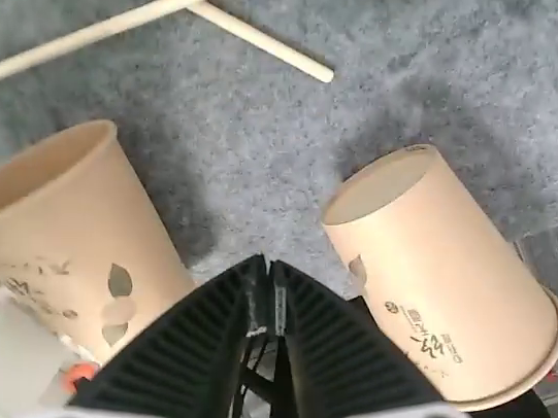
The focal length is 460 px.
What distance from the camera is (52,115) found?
206mm

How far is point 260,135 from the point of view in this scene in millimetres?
203

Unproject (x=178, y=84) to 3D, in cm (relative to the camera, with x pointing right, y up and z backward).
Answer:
(-4.2, 5.2, -19.6)

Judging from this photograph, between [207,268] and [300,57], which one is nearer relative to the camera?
[300,57]

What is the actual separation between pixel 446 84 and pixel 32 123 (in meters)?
0.178

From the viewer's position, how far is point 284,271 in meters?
0.128

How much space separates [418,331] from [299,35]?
122mm

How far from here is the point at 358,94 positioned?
0.192 metres

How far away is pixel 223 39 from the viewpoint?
18.6 cm

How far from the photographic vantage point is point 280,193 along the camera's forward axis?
0.215m

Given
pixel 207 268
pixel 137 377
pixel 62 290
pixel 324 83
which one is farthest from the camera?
pixel 207 268

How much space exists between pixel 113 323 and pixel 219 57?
0.370ft

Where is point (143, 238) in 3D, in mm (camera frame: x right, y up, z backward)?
(-53, -12, -187)

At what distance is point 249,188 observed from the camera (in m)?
0.216

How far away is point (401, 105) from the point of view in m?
0.192

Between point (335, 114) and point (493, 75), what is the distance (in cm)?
6.6
